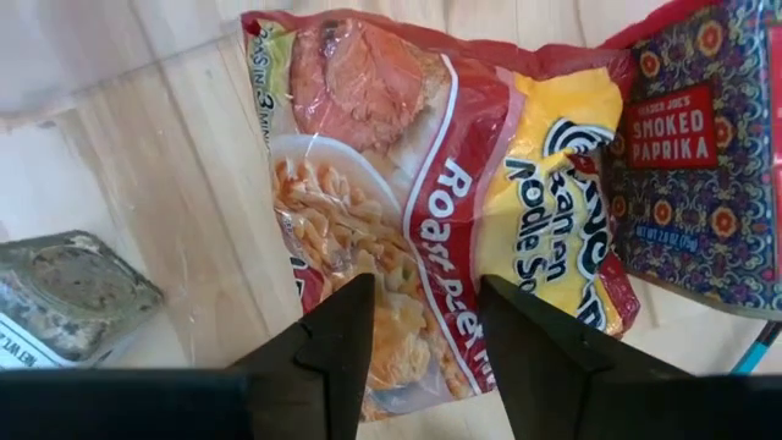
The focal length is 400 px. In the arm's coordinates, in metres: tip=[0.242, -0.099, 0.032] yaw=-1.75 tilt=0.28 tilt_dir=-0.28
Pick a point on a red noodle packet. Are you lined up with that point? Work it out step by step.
Red noodle packet: at (428, 209)
Where the gripper would land: (429, 288)
Offset right in the picture: about -0.002 m
Offset up in the picture: about 0.022 m
Picture right, in the arm's axes = (cos(yaw), sin(yaw)) = (cos(-1.75), sin(-1.75)) = (-0.178, -0.984)
Picture up, in the arm's axes = (-sin(yaw), cos(yaw)) = (0.984, -0.178)
Move = offset right * picture right + offset up * picture up = -0.002 * (-0.178, -0.984) + 0.022 * (0.984, -0.178) = (0.022, -0.002) m
Goal = tip + move = (0.242, -0.099) + (0.022, -0.002) = (0.264, -0.101) m
Distance to move = sqrt(0.022^2 + (-0.002)^2) = 0.022 m
Lined up (within 0.02 m)? 0.022 >= 0.02, so no
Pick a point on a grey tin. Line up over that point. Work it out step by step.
Grey tin: at (66, 287)
Where the gripper would land: (429, 288)
Offset right in the picture: about -0.114 m
Offset up in the picture: about -0.005 m
Picture right, in the arm's axes = (cos(yaw), sin(yaw)) = (cos(-1.75), sin(-1.75)) = (-0.178, -0.984)
Picture up, in the arm's axes = (-sin(yaw), cos(yaw)) = (0.984, -0.178)
Move = offset right * picture right + offset up * picture up = -0.114 * (-0.178, -0.984) + (-0.005) * (0.984, -0.178) = (0.015, 0.113) m
Goal = tip + move = (0.242, -0.099) + (0.015, 0.113) = (0.257, 0.014) m
Distance to move = sqrt(0.015^2 + 0.113^2) = 0.114 m
Lined up before moving (within 0.02 m)? 0.114 >= 0.02, so no
